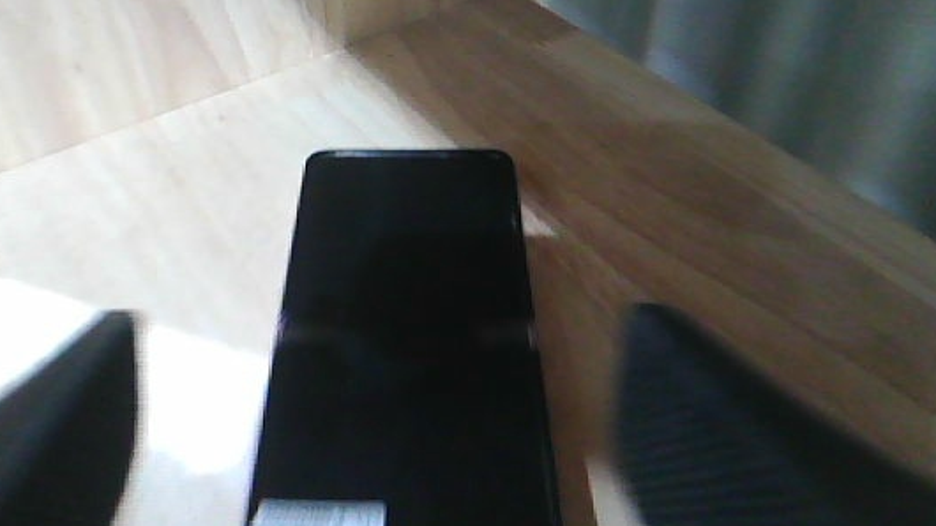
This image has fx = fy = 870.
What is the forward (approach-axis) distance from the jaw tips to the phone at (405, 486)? 74 mm
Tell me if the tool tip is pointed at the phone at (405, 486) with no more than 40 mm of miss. no
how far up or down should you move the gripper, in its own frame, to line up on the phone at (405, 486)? 86 mm down
